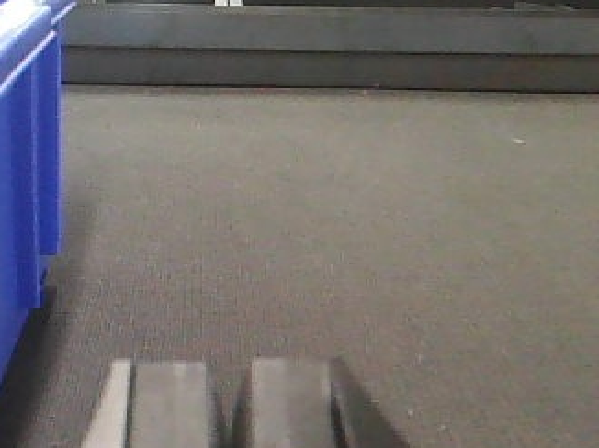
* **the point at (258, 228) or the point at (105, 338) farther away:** point at (258, 228)
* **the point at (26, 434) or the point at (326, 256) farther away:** point at (326, 256)
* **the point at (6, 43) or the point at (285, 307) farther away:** point at (285, 307)
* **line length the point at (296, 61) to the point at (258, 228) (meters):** 0.379
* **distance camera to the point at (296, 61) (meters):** 0.943
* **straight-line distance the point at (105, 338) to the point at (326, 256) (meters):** 0.165
